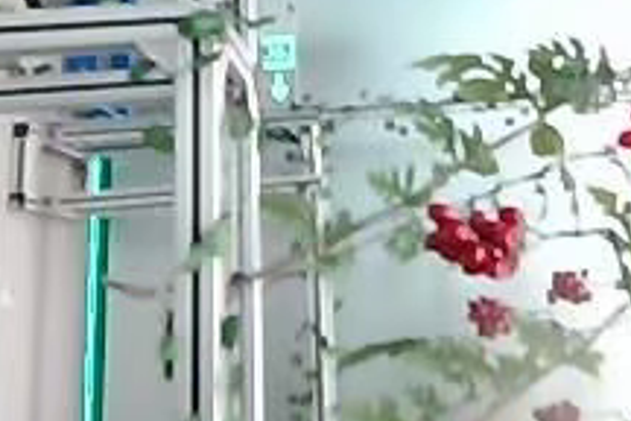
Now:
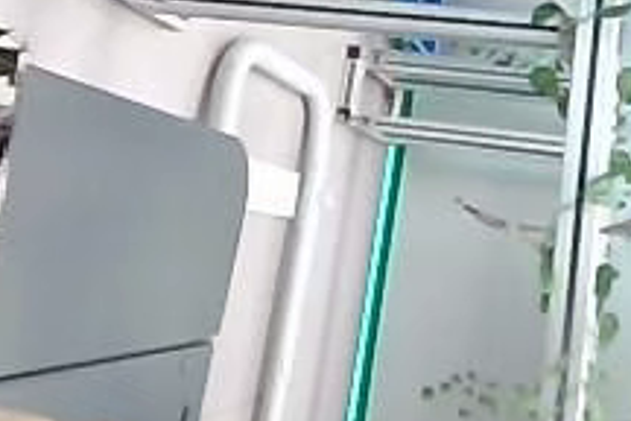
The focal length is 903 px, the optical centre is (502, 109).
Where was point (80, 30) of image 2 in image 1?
out of view
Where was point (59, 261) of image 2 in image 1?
out of view
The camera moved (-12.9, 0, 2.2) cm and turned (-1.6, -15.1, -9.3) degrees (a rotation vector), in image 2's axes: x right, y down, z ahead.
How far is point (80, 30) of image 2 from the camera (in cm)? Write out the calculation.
In image 1: out of view, so can't triangulate
Estimated depth ~ 108.5 cm
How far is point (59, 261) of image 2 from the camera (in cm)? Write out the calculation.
In image 1: out of view, so can't triangulate
Estimated depth ~ 41.6 cm
